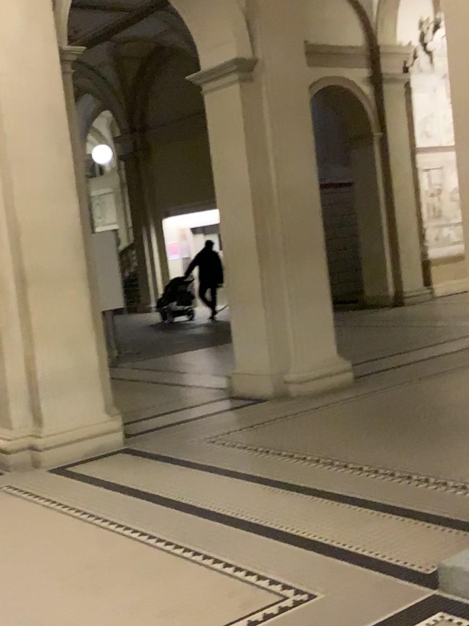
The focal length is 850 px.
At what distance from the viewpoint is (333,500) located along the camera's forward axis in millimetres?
4682

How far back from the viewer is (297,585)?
11.9 ft

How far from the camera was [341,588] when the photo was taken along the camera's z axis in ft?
11.6

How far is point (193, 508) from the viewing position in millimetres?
4778

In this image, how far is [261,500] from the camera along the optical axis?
4.80 m

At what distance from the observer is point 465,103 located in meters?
3.14

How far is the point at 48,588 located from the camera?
3.87 m

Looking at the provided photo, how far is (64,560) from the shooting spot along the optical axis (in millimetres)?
4201
